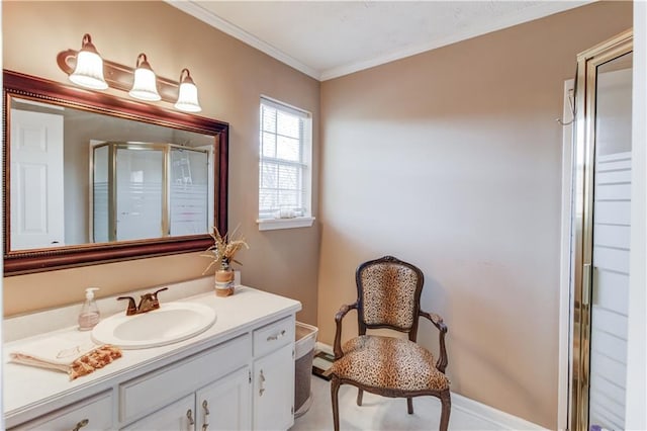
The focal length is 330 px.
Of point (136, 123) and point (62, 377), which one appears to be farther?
point (136, 123)

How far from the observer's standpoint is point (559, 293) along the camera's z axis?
1.89 meters

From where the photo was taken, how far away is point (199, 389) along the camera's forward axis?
1394 millimetres

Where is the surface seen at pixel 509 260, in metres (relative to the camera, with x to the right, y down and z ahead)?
(1.17, 0.28, 2.06)

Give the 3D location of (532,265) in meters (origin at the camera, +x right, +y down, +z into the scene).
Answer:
(1.27, 0.30, 1.98)

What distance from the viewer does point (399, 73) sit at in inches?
97.4

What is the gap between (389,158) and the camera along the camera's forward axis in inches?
100

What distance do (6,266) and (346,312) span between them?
1.74 meters

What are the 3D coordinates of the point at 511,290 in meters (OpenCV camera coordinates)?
(1.18, 0.48, 2.06)

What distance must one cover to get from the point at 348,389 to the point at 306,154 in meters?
1.93

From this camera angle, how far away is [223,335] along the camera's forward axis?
57.3 inches

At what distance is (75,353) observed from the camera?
1.24m

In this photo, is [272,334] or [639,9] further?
[272,334]

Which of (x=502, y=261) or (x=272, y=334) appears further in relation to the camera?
(x=502, y=261)

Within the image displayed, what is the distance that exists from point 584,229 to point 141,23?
2384 millimetres

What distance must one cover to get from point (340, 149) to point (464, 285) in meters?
1.46

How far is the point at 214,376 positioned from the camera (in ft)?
4.75

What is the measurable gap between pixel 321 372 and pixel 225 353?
133 cm

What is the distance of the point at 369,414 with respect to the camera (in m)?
2.17

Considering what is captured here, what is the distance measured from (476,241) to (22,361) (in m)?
2.36

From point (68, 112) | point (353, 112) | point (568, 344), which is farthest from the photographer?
point (353, 112)

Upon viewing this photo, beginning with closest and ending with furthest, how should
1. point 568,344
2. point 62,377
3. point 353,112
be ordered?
point 62,377
point 568,344
point 353,112

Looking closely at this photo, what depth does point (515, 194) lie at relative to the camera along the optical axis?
203cm
